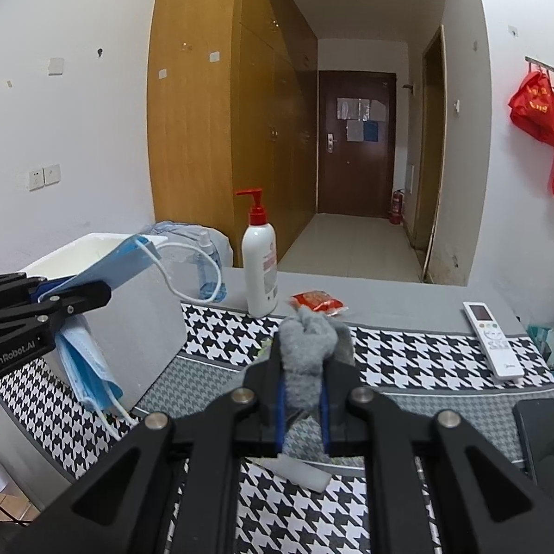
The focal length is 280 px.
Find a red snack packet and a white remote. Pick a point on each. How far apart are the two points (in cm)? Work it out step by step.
Red snack packet: pixel (317, 300), depth ≈ 45.4 cm
White remote: pixel (504, 364), depth ≈ 29.6 cm
Offset across the image ≈ 26.3 cm
Depth offset = 45.4 - 29.6 = 15.8 cm
Distance = √(offset across the image² + depth offset²) = √(26.3² + 15.8²) = 30.7 cm
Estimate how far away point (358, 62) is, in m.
2.979
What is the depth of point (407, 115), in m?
3.123
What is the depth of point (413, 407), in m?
0.279
